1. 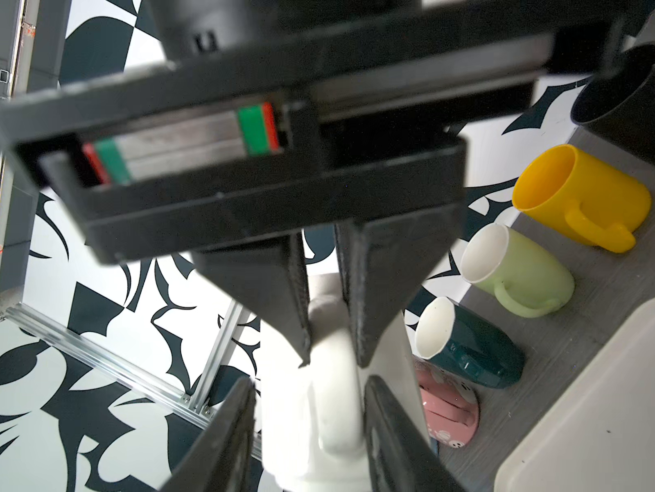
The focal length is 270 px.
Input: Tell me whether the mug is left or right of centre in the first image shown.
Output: Right.
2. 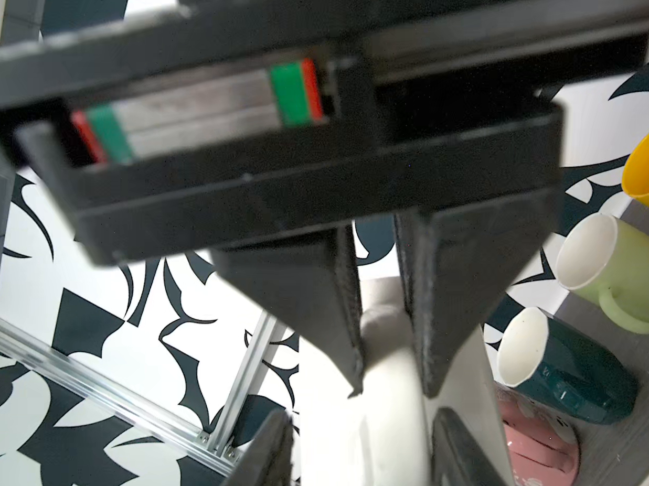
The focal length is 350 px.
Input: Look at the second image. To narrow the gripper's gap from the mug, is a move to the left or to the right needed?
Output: Right.
